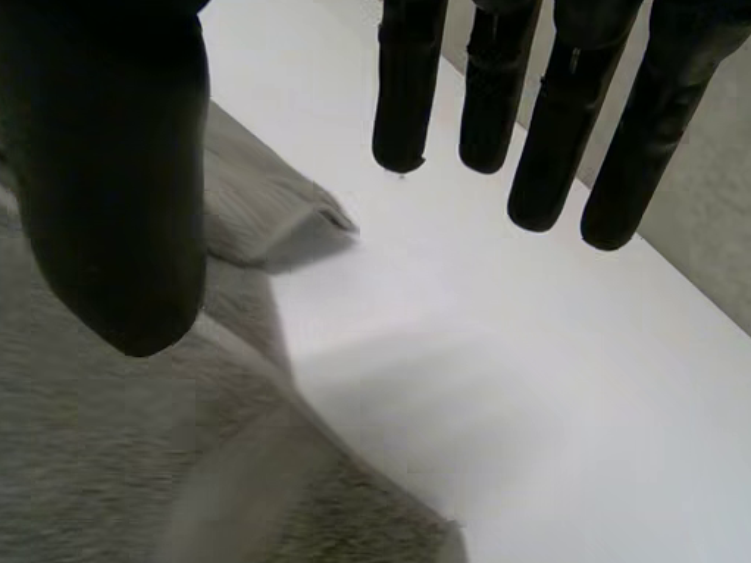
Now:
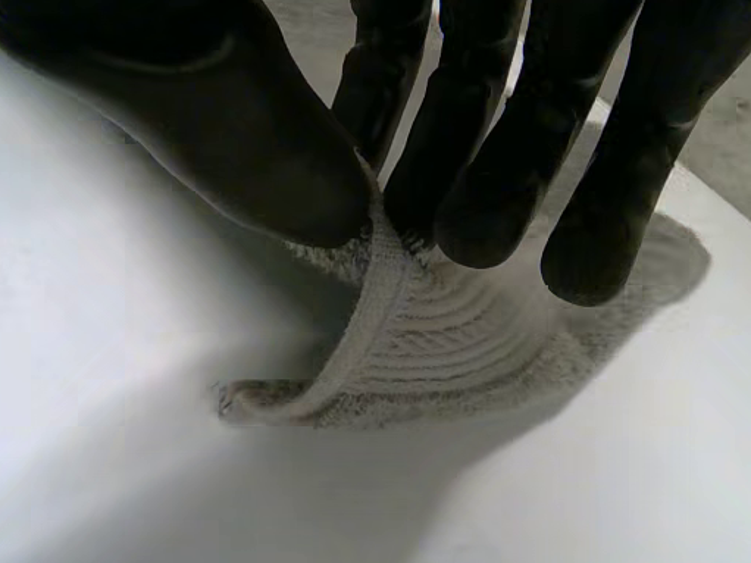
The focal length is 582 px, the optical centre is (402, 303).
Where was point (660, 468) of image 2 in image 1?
out of view
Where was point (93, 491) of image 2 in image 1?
out of view
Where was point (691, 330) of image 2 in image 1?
[732, 542]
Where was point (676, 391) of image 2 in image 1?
out of view
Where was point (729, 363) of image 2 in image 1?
out of view
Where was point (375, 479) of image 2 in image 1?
out of view
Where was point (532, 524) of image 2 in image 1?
out of view
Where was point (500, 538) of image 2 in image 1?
out of view
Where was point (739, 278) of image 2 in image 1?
out of view
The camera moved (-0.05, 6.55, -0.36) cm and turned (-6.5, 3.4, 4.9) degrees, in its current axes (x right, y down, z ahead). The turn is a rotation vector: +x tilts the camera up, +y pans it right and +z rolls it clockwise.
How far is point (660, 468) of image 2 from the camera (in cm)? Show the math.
In image 1: out of view, so can't triangulate
Depth ≈ 24.9 cm
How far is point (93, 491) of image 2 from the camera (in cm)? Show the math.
In image 1: out of view, so can't triangulate
Depth ≈ 14.7 cm
